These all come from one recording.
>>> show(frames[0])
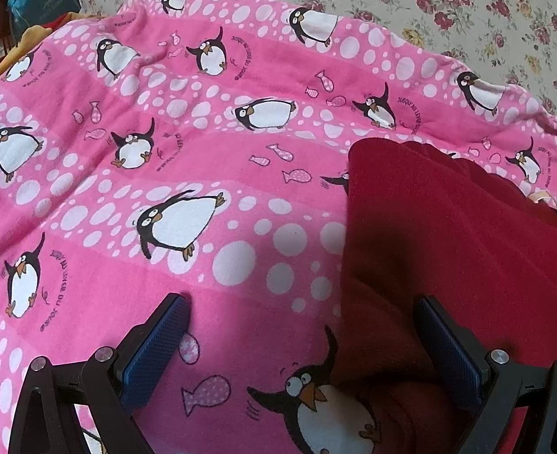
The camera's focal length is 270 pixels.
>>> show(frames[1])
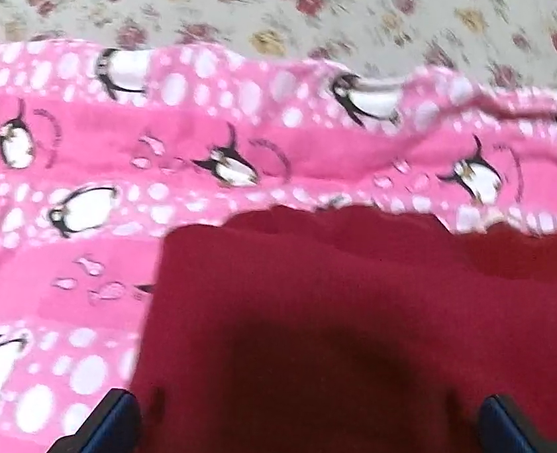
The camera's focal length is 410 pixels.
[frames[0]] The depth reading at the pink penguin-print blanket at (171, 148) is 20.6 centimetres.
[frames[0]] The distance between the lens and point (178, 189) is 16.6 centimetres.
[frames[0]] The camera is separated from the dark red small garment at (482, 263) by 10.4 centimetres.
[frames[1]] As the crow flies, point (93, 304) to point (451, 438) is 18.4 centimetres.
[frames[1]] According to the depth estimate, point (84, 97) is 28.9 centimetres from the camera.
